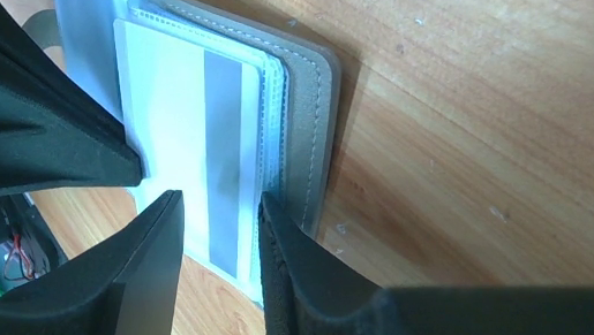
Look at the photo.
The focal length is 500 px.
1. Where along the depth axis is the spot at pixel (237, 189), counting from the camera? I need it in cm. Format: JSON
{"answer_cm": 15.1}
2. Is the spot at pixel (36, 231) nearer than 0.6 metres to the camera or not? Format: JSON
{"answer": true}
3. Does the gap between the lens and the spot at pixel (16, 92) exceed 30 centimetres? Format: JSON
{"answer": false}
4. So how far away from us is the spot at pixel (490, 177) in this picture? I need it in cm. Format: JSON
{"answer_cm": 10.2}
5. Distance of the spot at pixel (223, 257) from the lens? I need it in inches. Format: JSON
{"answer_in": 6.8}
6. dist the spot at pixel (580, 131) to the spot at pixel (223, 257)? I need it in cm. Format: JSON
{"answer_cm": 11.9}
